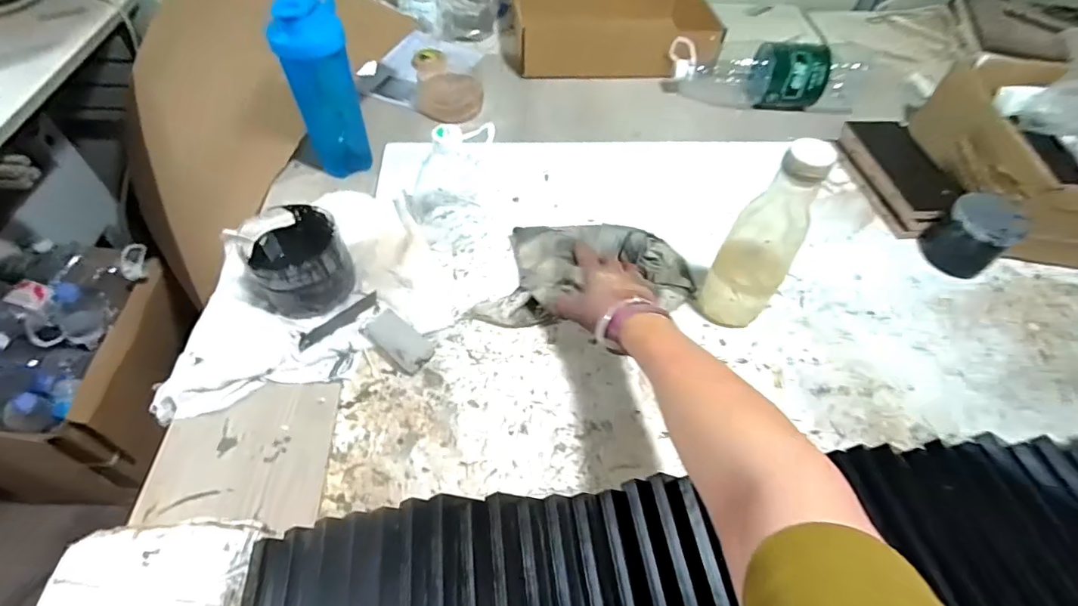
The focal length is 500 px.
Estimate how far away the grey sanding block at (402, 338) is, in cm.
54.3
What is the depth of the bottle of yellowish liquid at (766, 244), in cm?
51.9
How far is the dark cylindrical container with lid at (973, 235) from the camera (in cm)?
65.9
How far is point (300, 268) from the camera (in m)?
0.524
